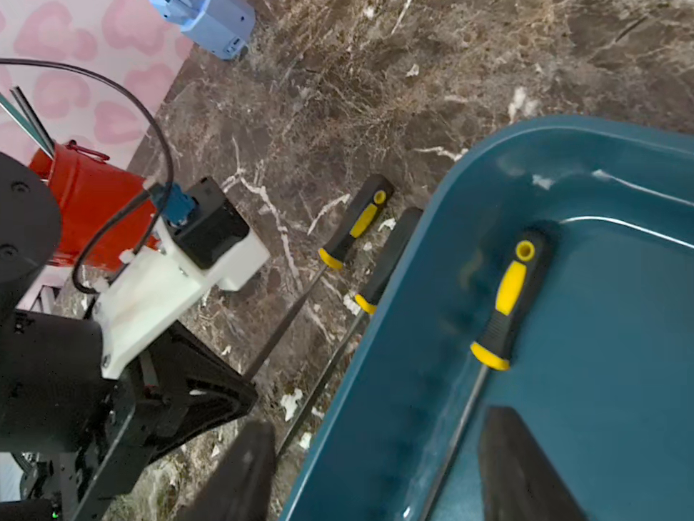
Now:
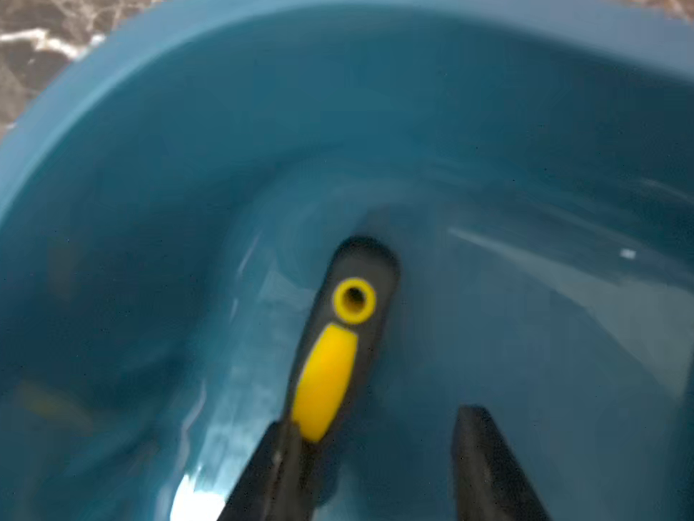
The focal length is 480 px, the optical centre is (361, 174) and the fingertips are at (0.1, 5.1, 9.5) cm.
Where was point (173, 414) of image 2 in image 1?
[480, 312]
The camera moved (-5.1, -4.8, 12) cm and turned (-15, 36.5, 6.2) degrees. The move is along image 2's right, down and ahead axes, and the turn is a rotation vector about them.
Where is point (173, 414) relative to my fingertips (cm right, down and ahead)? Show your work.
Match in image 1: (480, 312)
Lens distortion: small
Corrected for the turn = (480, 312) rotated by (15, -36.5, -6.2) degrees = (169, 186)
Disparity in y = 186 - 414 = -228 px
Pixels from centre = 186 - 174 = 12 px
Depth = (focal length × move down - pixels from centre × move ahead) / disparity = (480 × (-4.8) - 12 × 12) / (-228) = (-2304 - 144) / (-228) = -2448 / (-228) = 10.7 cm
Right of the camera ≈ -4.2 cm
Down from the camera ≈ 5.0 cm
Offset = (right, down, depth) - fingertips = (-4.2, 5.0, 10.7) - (0.1, 5.1, 9.5) = (-4.3, -0.1, 1.2) cm
Between the fingers? maybe
